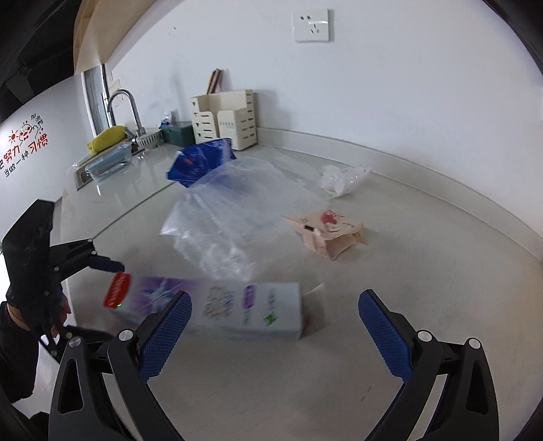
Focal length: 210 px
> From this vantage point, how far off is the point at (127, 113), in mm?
1082 mm.
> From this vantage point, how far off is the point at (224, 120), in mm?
492 mm.
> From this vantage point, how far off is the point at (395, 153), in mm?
384 mm.
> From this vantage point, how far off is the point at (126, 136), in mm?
1226 mm.
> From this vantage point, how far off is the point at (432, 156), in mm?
332 mm.
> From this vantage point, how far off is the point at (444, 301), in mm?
184 mm.
